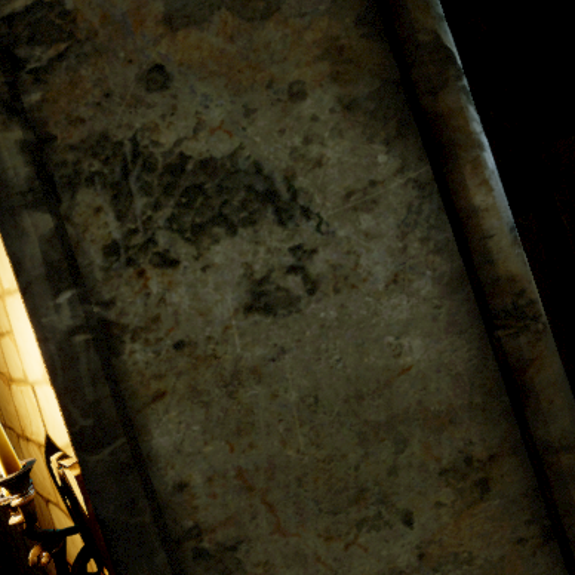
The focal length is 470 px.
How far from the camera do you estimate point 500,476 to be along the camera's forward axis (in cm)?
79

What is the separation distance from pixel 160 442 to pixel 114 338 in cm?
19

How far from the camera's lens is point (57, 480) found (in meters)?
2.28

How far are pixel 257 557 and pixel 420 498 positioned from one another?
0.29 metres

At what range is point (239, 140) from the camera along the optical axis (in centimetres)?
78

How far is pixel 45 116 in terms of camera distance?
81cm

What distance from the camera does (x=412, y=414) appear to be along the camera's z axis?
0.79 meters

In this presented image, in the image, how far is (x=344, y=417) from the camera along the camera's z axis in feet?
2.63

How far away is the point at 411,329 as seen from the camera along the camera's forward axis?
778 mm

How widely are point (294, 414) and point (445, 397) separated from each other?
0.25 m

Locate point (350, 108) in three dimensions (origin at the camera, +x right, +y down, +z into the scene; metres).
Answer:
(0.11, -0.30, 0.76)

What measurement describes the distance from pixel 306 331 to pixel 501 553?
1.62 ft

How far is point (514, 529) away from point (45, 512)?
2.61 m

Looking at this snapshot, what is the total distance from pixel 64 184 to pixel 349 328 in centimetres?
53

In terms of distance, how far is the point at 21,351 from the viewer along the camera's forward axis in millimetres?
2166

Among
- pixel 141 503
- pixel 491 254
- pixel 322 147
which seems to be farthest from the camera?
pixel 141 503

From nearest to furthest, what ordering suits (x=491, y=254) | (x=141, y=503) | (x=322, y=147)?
(x=491, y=254) → (x=322, y=147) → (x=141, y=503)

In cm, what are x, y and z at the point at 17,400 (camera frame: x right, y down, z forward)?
(-129, 53, 251)

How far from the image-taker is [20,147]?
79 cm

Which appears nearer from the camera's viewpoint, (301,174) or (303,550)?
(301,174)

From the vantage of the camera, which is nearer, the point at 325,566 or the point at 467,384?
the point at 467,384

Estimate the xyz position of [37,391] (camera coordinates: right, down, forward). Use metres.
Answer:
(-1.01, 0.42, 2.12)
